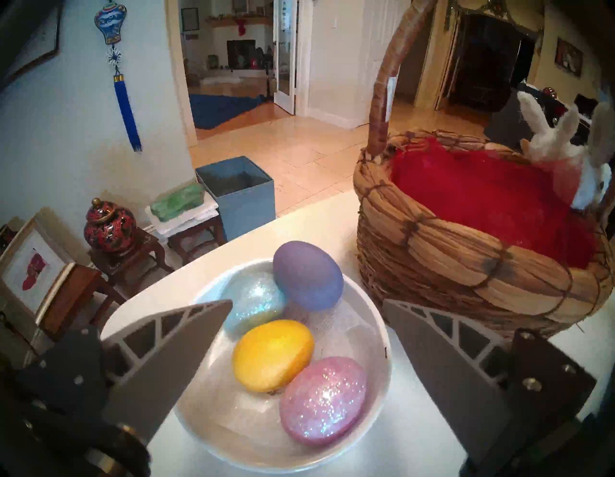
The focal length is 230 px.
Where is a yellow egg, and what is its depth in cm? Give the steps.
Pixel: (273, 355)
Opposite edges: (240, 383), (303, 324)
Span in pixels = sqrt((303 - 240)**2 + (383 - 324)**2) = 86 px
Real span ~ 5.1 cm
Depth = focal length * real span / span in pixels = 230 * 5.1 / 86 = 13.6 cm
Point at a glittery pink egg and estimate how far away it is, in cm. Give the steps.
Pixel: (323, 399)
Opposite edges: (298, 374), (352, 427)
Span in pixels = sqrt((352 - 298)**2 + (427 - 374)**2) = 76 px
Real span ~ 4.0 cm
Depth = focal length * real span / span in pixels = 230 * 4.0 / 76 = 12.1 cm
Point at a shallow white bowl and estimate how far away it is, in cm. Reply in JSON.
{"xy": [376, 337], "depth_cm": 14.8}
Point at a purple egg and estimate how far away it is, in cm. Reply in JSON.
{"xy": [307, 276], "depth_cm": 14.5}
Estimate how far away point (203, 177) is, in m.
1.33
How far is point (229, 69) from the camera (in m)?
4.62
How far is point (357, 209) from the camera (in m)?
0.33
